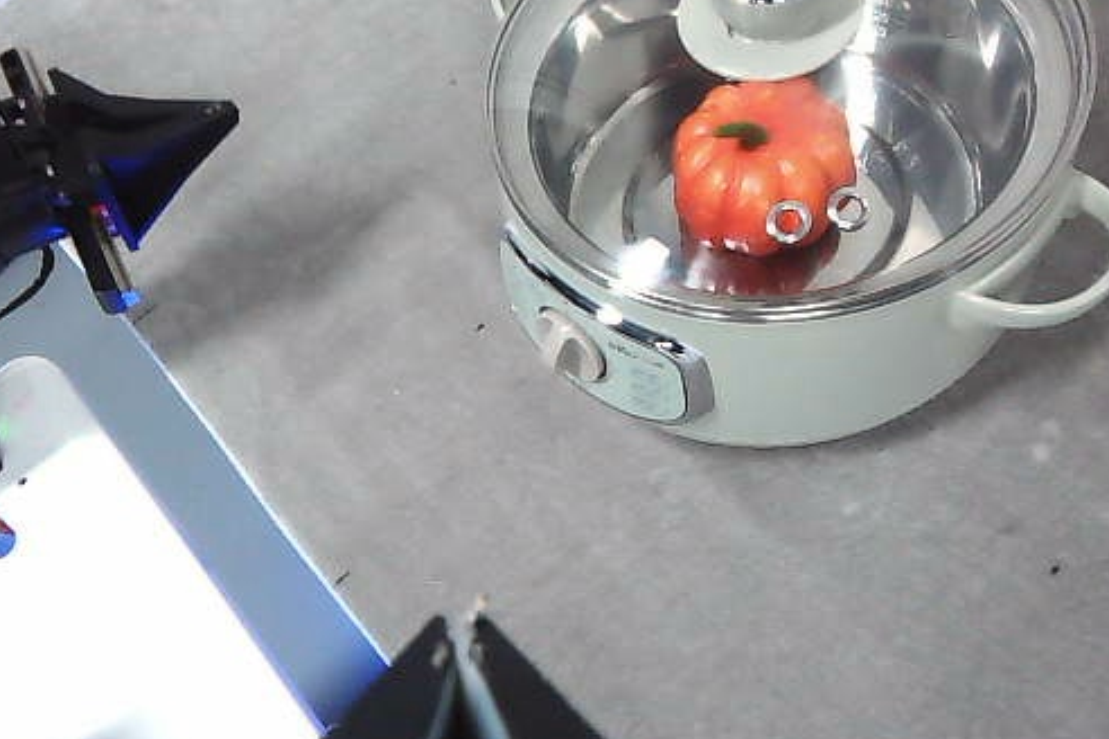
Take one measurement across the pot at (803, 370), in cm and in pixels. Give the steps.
True size ≈ 23.1 cm
Edges: (497, 177), (1094, 177)
Size in the image = 1094 - 497 = 597 px
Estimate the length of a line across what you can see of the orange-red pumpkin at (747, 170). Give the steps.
True size ≈ 7.8 cm
Edges: (672, 174), (855, 165)
Size in the image = √((855 - 672)² + (174 - 165)²) = 183 px
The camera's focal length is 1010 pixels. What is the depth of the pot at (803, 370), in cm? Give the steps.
Distance = focal length · true size / size in the image = 1010 · 23.1 / 597 = 39.1 cm
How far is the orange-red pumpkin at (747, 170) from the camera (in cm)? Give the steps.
Distance = focal length · true size / size in the image = 1010 · 7.8 / 183 = 43.0 cm
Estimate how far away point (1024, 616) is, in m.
0.440
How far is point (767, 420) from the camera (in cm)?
44.4
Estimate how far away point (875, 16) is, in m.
0.472
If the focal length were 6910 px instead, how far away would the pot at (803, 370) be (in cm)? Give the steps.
Distance = focal length · true size / size in the image = 6910 · 23.1 / 597 = 267.4 cm
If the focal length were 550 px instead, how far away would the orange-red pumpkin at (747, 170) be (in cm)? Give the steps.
Distance = focal length · true size / size in the image = 550 · 7.8 / 183 = 23.4 cm
